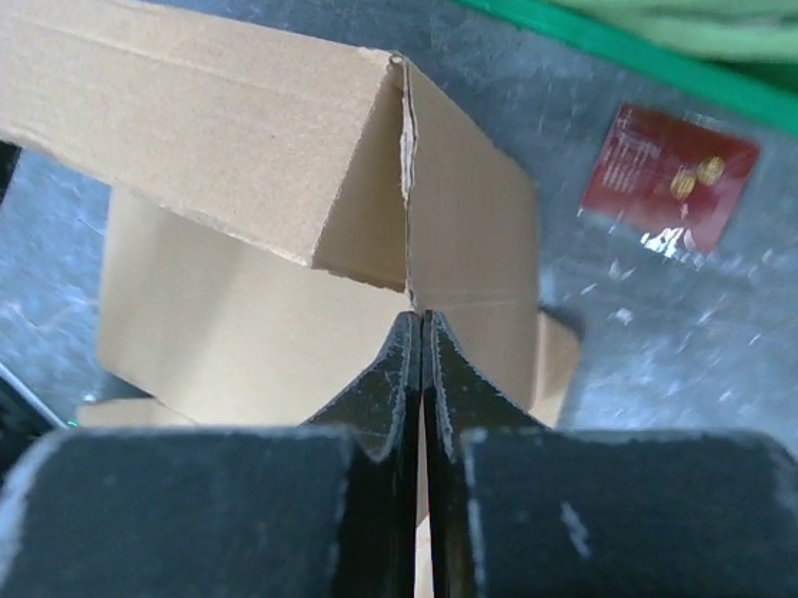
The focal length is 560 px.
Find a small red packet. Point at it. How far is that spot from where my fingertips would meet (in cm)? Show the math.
Where the fingertips would meet: at (420, 325), depth ≈ 14.9 cm
Small red packet: at (670, 176), depth ≈ 28.4 cm
Forward = object depth - fingertip depth = 28.4 - 14.9 = 13.5 cm
Right of the fingertips ≈ 12.6 cm
Down from the fingertips ≈ -5.9 cm
Distance = √(forward² + right² + down²) = √(13.5² + 12.6² + (-5.9)²) = 19.4 cm
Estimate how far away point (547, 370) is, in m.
0.307
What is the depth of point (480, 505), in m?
0.032
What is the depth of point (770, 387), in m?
0.277
